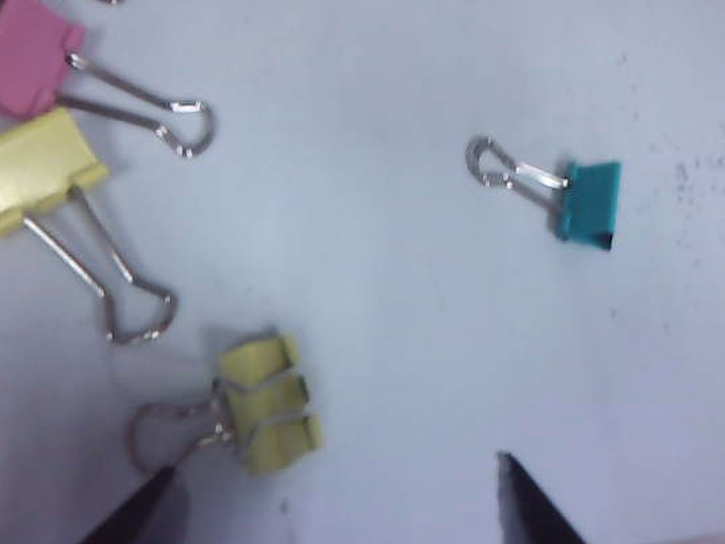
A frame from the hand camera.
can u tell if the yellow clips at x=270, y=403 is left or right of gripper
Answer in a sentence.
The answer is left.
Give me the range from the camera to the yellow clips at x=270, y=403. Tell me briefly.
12.7 cm.
